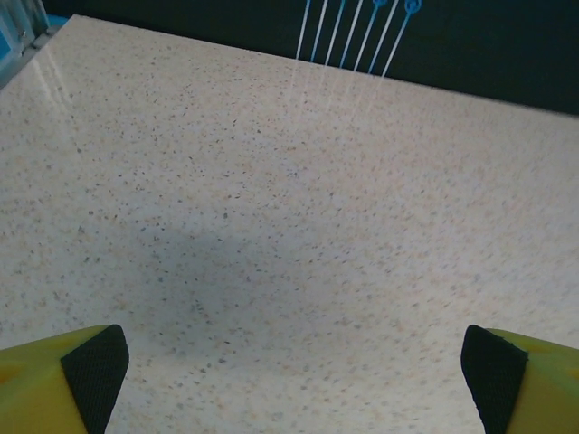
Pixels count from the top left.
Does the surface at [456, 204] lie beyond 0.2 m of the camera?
Yes
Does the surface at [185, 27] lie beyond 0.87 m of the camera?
No
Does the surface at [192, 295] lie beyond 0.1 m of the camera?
Yes
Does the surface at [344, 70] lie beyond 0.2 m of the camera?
Yes
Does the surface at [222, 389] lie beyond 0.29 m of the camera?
No
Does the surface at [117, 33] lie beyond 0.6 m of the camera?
No
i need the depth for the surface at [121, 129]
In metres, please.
About 0.315 m
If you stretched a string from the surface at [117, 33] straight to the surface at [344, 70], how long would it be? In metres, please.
About 0.269 m
